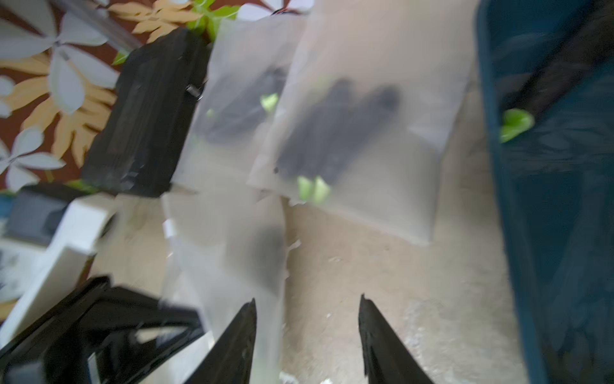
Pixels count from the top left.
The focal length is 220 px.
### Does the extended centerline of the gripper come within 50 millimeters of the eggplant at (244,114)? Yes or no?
no

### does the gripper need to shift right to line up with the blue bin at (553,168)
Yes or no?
yes

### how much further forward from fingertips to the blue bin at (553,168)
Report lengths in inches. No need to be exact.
5

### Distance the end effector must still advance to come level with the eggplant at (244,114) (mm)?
322

